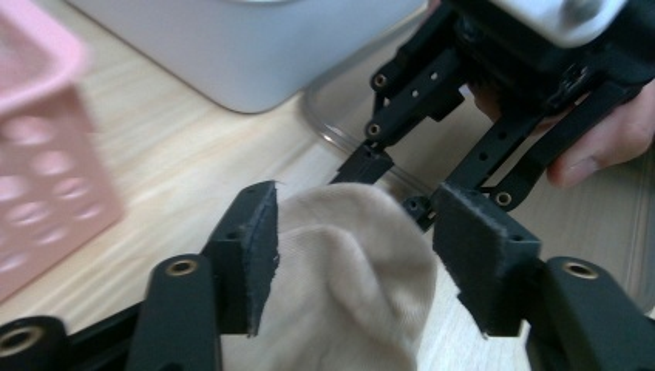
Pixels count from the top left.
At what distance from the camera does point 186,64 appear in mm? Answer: 207
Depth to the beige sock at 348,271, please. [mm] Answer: 98
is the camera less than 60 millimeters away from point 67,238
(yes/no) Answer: No.
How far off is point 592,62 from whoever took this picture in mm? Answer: 110
